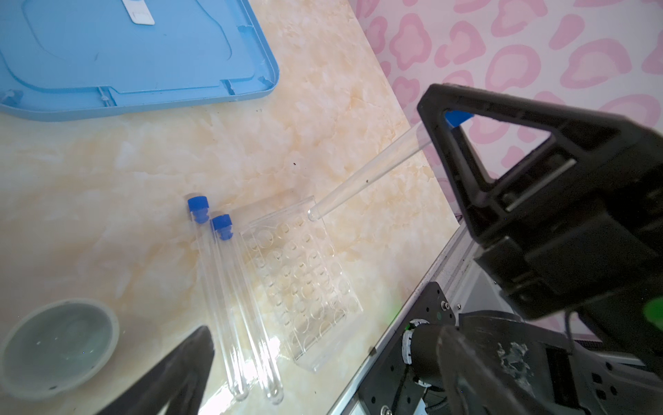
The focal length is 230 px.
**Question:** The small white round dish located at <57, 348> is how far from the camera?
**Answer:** Approx. 137 mm

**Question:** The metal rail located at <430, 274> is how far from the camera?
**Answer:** Approx. 374 mm

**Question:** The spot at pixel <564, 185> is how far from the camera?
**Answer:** Approx. 90 mm

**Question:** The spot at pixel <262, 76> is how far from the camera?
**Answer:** Approx. 287 mm

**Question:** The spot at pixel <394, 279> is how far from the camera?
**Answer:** Approx. 325 mm

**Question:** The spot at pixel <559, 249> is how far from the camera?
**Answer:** Approx. 83 mm

